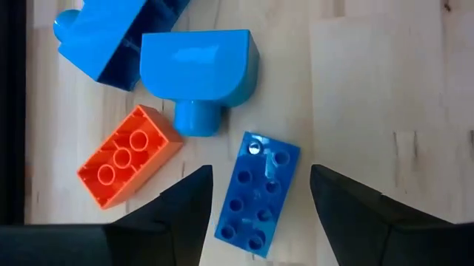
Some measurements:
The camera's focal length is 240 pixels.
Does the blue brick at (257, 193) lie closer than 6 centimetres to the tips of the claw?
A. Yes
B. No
A
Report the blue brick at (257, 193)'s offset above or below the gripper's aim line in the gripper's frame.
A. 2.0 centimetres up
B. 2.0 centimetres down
B
